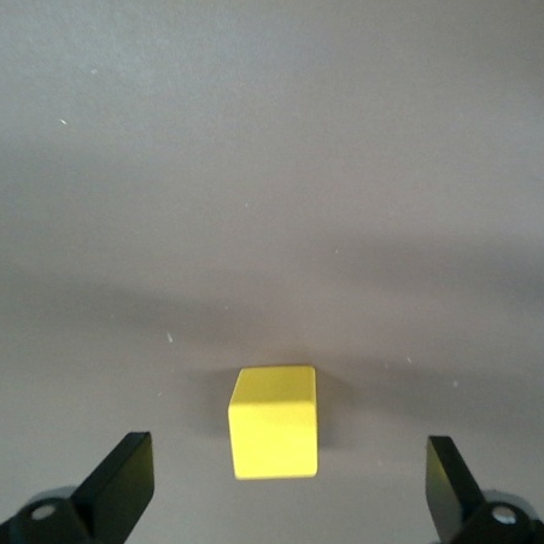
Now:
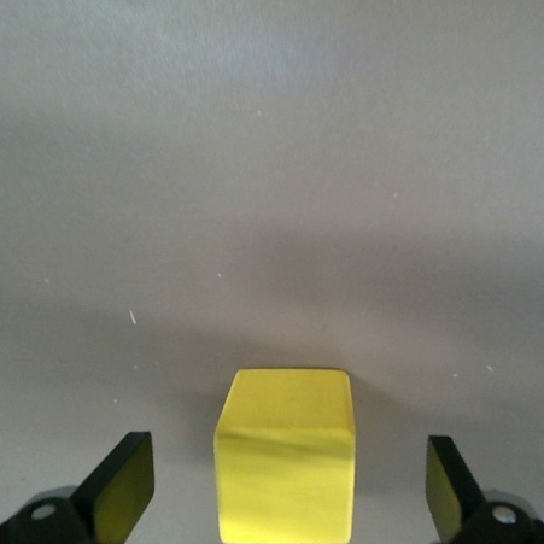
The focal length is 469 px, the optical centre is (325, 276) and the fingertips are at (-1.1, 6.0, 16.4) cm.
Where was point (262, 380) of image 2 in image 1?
[258, 375]
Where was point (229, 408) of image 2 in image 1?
[237, 393]
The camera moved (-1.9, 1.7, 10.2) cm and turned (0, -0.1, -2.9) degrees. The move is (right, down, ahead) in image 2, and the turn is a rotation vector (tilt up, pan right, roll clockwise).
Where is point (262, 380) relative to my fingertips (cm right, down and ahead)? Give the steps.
Same point in image 1: (258, 375)
Lens distortion: small
Corrected for the turn = (258, 375) rotated by (0, 0.1, 2.9) degrees = (254, 371)
Disparity in y = 371 - 380 = -9 px, too small to triangulate
Depth ≈ 19.9 cm
Right of the camera = (x - centre x) · depth / focal length = (262 - 325) · 19.9 / 469 = -2.7 cm
Down from the camera = (y - centre y) · depth / focal length = (380 - 276) · 19.9 / 469 = 4.4 cm
Offset = (right, down, depth) - fingertips = (-2.7, 4.4, 19.9) - (-1.1, 6.0, 16.4) = (-1.6, -1.6, 3.5) cm
Would closing now pinch that exact spot? no
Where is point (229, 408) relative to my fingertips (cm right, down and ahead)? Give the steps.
Same point in image 1: (237, 393)
Lens distortion: small
Corrected for the turn = (237, 393) rotated by (0, 0.1, 2.9) degrees = (232, 388)
Disparity in y = 388 - 408 = -20 px
Pixels from centre = 388 - 276 = 112 px
Depth = (focal length · move down - pixels from centre · move ahead) / disparity = (469 · 1.7 - 112 · 10.2) / (-20) = (797.3 - 1142.4) / (-20) = -345.1 / (-20) = 17.3 cm
Right of the camera = (x - centre x) · depth / focal length = (229 - 325) · 17.3 / 469 = -3.5 cm
Down from the camera = (y - centre y) · depth / focal length = (408 - 276) · 17.3 / 469 = 4.9 cm
Offset = (right, down, depth) - fingertips = (-3.5, 4.9, 17.3) - (-1.1, 6.0, 16.4) = (-2.4, -1.1, 0.9) cm
Would closing now pinch that exact spot? maybe
